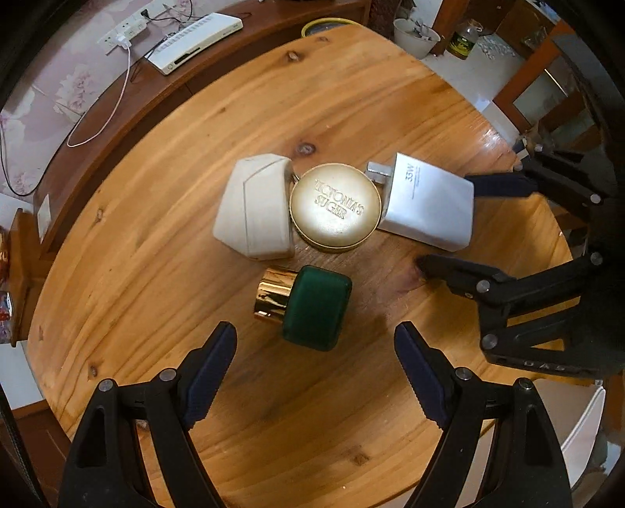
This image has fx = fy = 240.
The dark wooden sideboard at (152, 106) is placed, relative to the small perfume bottle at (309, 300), to the left in this shot.
Along the image's vertical axis, the small perfume bottle is displaced from the dark wooden sideboard at (152, 106) in this direction: down.
Distance to the camera of the small perfume bottle, compared with the dark wooden sideboard at (152, 106): closer.
